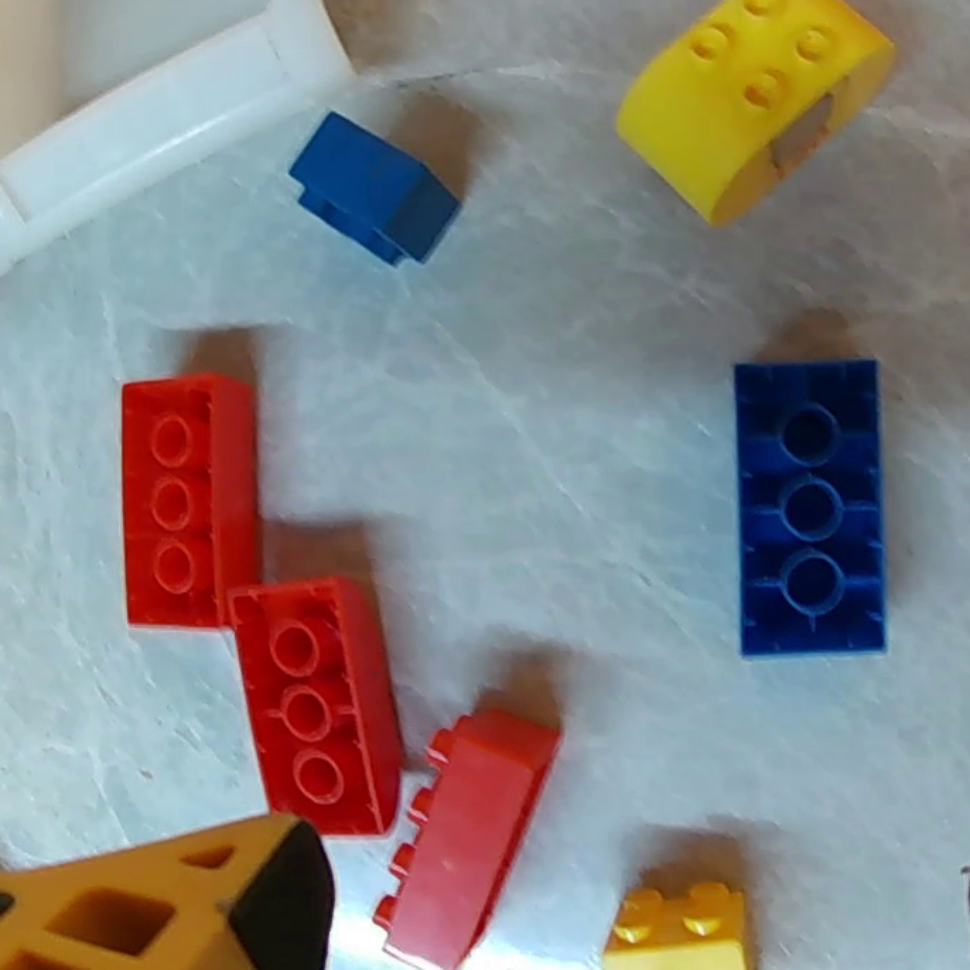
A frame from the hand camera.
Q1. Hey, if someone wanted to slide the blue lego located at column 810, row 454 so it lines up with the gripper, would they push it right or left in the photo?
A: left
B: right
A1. A

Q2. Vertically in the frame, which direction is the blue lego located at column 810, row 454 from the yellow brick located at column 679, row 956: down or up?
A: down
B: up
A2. B

